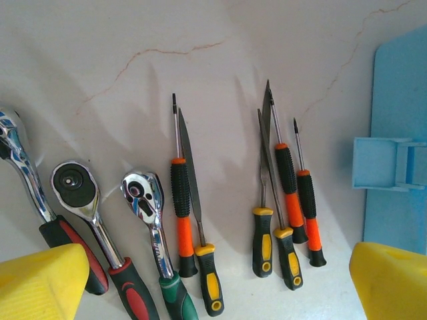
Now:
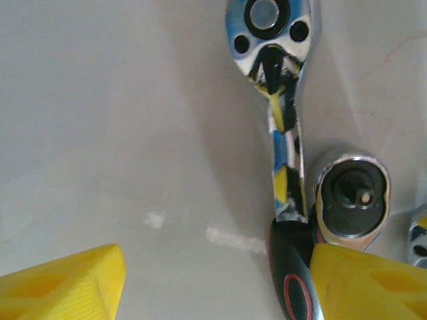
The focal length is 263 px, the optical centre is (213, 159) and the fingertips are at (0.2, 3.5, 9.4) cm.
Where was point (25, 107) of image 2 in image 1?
out of view
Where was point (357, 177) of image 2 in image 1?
[71, 172]
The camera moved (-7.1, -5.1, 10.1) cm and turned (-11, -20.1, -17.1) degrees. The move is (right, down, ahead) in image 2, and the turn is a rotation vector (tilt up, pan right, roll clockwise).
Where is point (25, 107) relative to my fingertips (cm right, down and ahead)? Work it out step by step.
Same point in image 1: out of view, so can't triangulate
Depth ~ 10.4 cm
Right of the camera ~ -7.6 cm
Down from the camera ~ -2.1 cm
Offset = (right, down, depth) - fingertips = (-7.6, -2.1, 10.4) - (0.2, 3.5, 9.4) = (-7.8, -5.6, 1.0) cm
Would closing now pinch that exact spot? no
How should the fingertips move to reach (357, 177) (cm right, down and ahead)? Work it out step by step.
Same point in image 1: (71, 172)
Lens distortion: small
Without the rotation = (71, 172) rotated by (11, 20.1, 17.1) degrees = (181, 97)
Disparity in x = 181 - 357 = -176 px
Pixels from centre = 181 - 213 = -32 px
Depth = (focal length * move right - pixels from centre * move ahead) / disparity = (263 * (-7.1) - (-32) * 10.1) / (-176) = (-1867.3 - (-323.2)) / (-176) = -1544.1 / (-176) = 8.8 cm
Right of the camera = (x - centre x) * depth / focal length = (357 - 213) * 8.8 / 263 = 4.8 cm
Down from the camera = (y - centre y) * depth / focal length = (177 - 159) * 8.8 / 263 = 0.6 cm
Offset = (right, down, depth) - fingertips = (4.8, 0.6, 8.8) - (0.2, 3.5, 9.4) = (4.6, -2.9, -0.6) cm
Would closing now pinch that exact spot? no
